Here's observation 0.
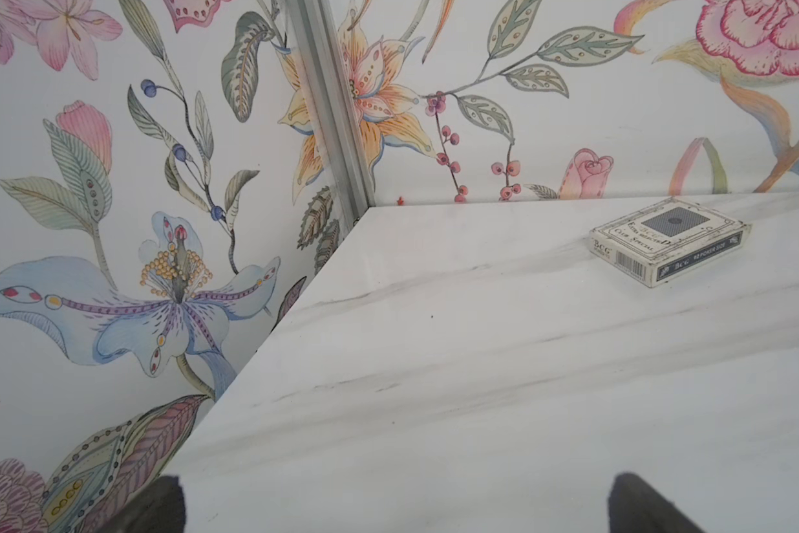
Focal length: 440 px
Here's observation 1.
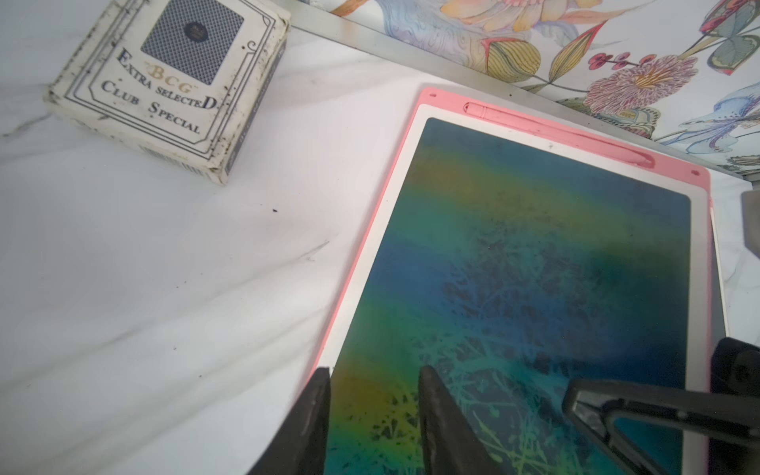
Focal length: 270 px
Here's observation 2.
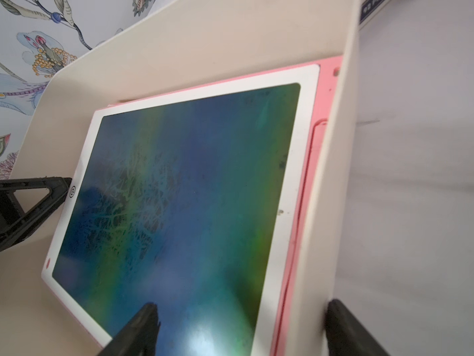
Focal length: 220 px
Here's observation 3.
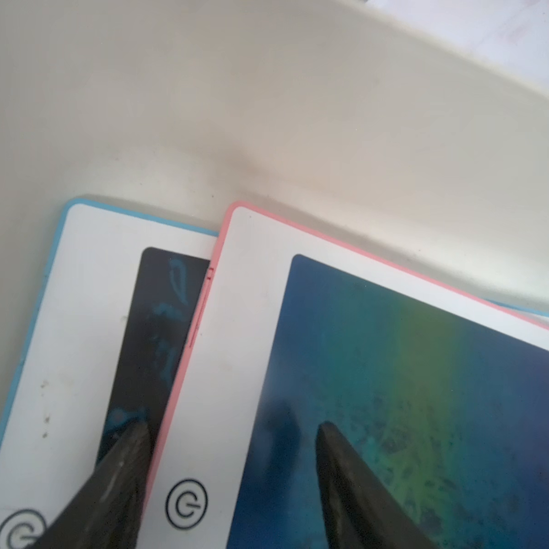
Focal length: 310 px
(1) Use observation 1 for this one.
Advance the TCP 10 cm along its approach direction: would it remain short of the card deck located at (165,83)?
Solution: no
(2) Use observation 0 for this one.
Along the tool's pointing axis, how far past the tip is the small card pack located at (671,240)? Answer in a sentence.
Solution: The remaining forward travel before the fingers are even with the small card pack located at (671,240) is 23.6 cm.
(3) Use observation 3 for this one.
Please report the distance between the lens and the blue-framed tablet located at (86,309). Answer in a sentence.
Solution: The distance from the camera to the blue-framed tablet located at (86,309) is 9.7 cm.
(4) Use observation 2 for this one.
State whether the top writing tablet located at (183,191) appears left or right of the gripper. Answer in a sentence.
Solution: The top writing tablet located at (183,191) lies to the gripper's left.
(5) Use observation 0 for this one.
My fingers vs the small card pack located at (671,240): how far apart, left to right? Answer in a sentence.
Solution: The arm's lateral step to align the jaws with the small card pack located at (671,240) is 20.6 cm to the right.
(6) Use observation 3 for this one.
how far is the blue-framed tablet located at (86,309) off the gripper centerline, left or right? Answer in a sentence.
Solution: The sideways correction needed to align the end effector with the blue-framed tablet located at (86,309) is 4.7 cm to the left.
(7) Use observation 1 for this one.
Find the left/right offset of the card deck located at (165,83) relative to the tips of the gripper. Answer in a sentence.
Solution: The arm's lateral step to align the jaws with the card deck located at (165,83) is 9.3 cm to the left.
